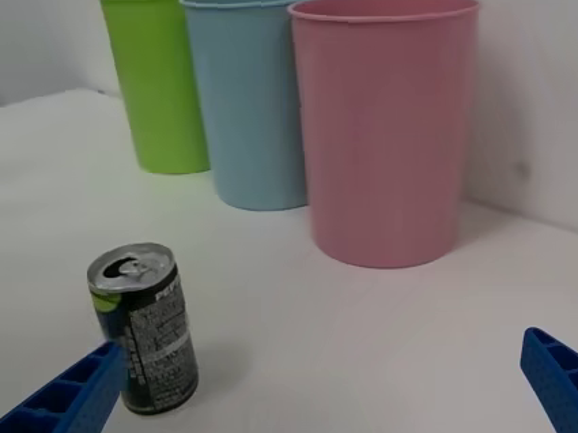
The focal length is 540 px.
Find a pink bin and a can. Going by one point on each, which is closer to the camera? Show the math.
Pink bin: pixel (386, 105), depth ≈ 42.1 cm
Can: pixel (139, 298), depth ≈ 31.0 cm
Comparison: 31.0 < 42.1
Closer: can
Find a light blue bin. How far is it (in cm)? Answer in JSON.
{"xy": [244, 60], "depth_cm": 52.1}
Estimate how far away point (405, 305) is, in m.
0.443
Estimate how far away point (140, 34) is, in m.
0.616
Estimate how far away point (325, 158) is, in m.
0.467
